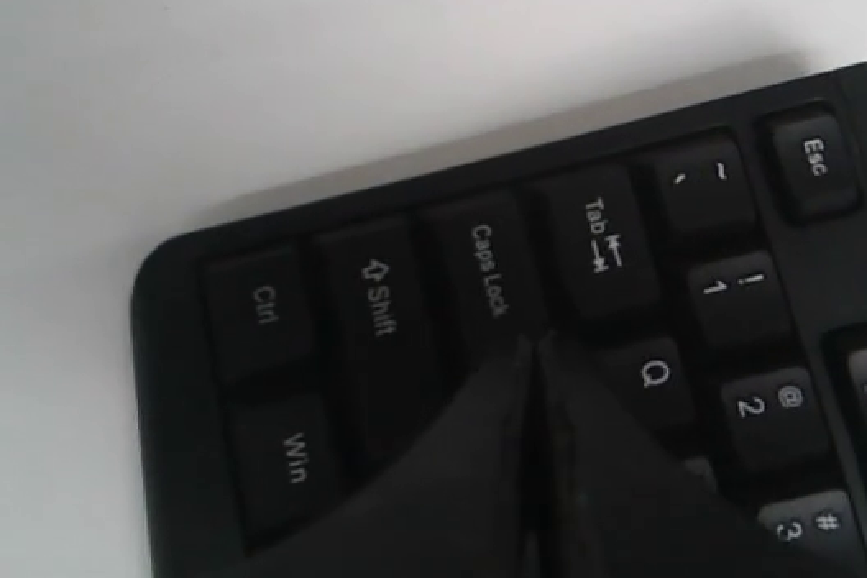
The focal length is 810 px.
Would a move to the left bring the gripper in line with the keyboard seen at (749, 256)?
no

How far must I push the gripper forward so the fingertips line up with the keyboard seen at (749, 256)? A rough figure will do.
0.02 m.

